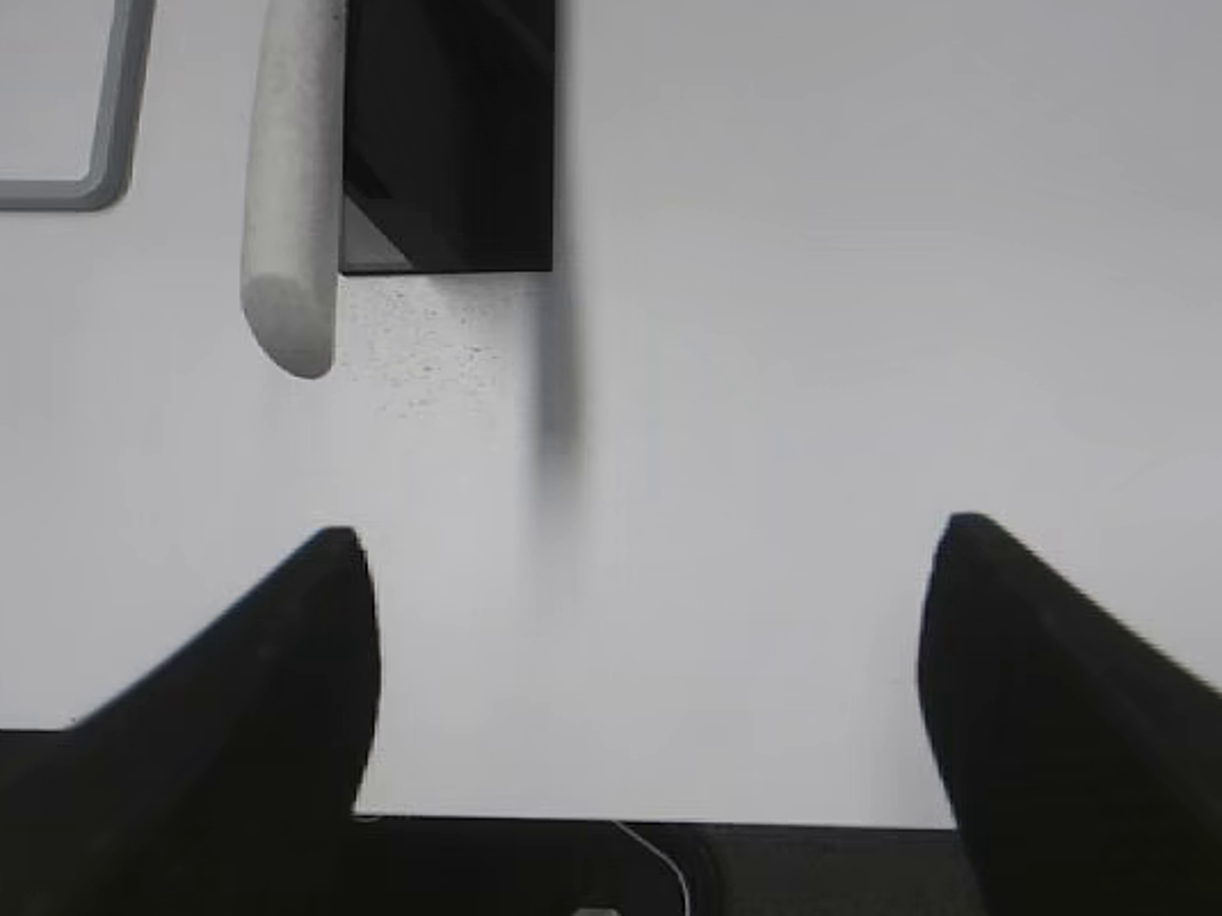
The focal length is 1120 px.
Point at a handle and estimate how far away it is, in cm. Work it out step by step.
Pixel: (293, 124)
Opposite edges: (251, 120), (342, 126)
Span in pixels = √((342 − 251)² + (126 − 120)²) = 91 px
Real span ≈ 2.1 cm
Distance = focal length × real span / span in pixels = 1120 × 2.1 / 91 = 25.8 cm
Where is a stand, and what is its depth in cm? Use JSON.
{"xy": [467, 124], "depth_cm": 39.5}
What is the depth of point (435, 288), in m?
0.406
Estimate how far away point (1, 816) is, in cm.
7.0
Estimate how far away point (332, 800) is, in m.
0.106
